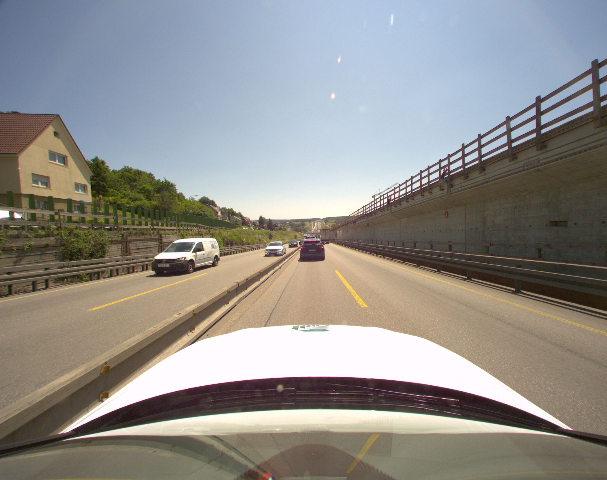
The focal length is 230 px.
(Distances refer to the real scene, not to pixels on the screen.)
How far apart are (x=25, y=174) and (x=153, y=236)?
56.7 feet

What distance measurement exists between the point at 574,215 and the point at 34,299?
17632 millimetres

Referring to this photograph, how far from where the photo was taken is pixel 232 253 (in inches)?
1080

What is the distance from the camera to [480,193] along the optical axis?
450 inches

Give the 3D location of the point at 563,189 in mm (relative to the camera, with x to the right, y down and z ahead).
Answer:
(9224, -1766, 8194)

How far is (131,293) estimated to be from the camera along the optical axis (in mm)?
7126

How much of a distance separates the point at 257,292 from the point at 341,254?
1578cm

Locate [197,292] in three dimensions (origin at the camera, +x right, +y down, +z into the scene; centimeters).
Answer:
(-340, 164, 700)

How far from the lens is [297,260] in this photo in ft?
55.5

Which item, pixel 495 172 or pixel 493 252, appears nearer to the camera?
pixel 495 172

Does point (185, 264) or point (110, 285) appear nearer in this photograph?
point (110, 285)

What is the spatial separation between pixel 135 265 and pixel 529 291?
55.4 ft

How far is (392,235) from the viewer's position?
85.2 ft

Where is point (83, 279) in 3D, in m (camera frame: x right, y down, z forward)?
(-10.02, 1.81, 10.13)

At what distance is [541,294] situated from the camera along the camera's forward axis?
6.21m

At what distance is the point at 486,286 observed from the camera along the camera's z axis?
702 cm

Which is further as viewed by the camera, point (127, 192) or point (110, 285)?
point (127, 192)

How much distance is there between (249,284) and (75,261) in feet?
28.3

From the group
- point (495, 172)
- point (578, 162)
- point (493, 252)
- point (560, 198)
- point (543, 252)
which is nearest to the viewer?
point (578, 162)

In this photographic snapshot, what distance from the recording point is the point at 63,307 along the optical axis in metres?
5.69

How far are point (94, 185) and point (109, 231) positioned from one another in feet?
123

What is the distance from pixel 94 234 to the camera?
11.3m

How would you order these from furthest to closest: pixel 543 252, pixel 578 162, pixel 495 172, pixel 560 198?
pixel 495 172
pixel 543 252
pixel 560 198
pixel 578 162
